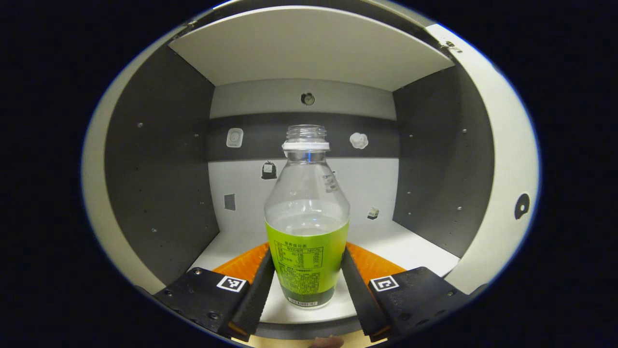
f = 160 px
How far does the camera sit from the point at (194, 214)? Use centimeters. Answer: Somewhere near 23.2cm.
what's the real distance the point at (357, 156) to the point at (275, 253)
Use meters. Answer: 0.314m or so.
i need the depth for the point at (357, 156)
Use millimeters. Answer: Maybe 354mm.
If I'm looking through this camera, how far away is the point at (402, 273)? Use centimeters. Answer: Approximately 6.3cm.
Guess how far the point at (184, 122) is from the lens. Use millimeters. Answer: Its depth is about 193mm.
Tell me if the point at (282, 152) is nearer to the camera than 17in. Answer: yes
